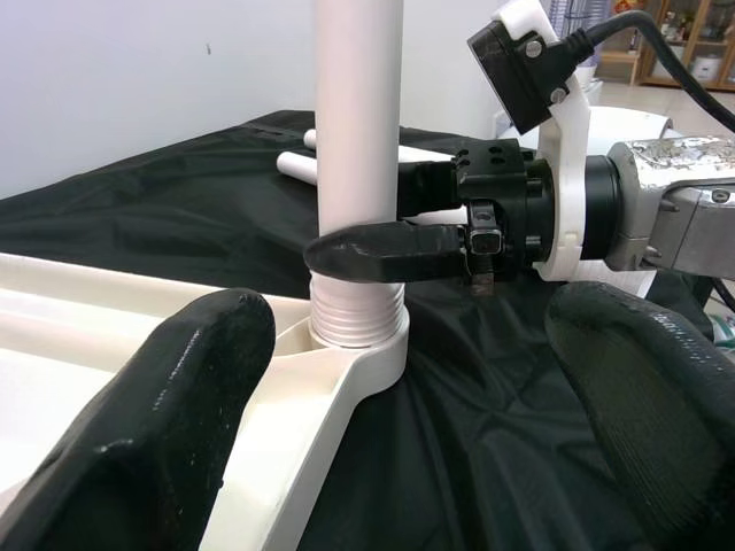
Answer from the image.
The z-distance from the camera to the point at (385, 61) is 183 millimeters.
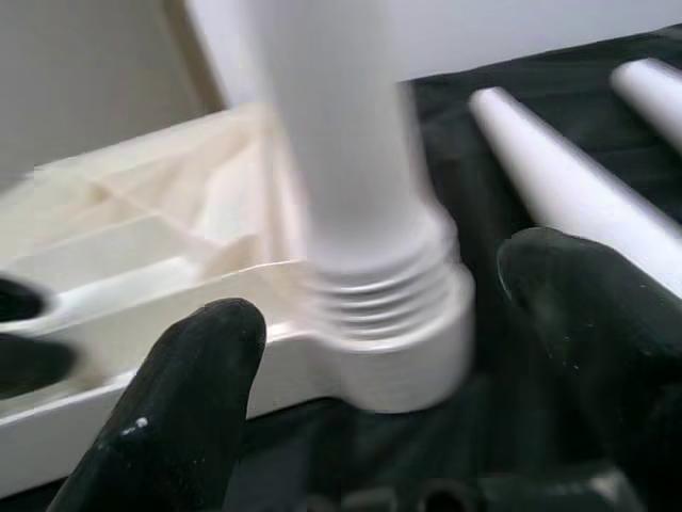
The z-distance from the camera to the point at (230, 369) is 80 millimeters.
